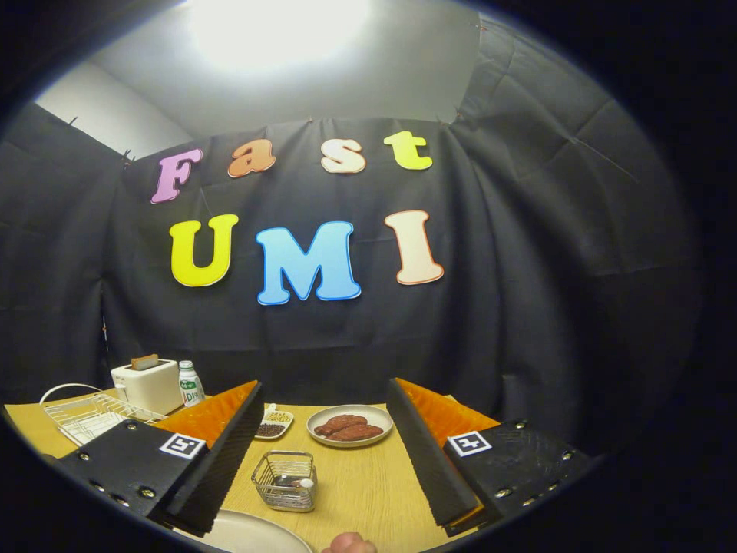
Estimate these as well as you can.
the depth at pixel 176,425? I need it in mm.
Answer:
61
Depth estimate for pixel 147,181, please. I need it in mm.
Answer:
802
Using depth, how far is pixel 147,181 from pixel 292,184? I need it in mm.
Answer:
812
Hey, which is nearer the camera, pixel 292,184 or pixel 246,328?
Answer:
pixel 246,328
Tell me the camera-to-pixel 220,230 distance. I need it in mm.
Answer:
803
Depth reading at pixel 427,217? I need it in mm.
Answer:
889
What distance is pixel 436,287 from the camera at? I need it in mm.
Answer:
833
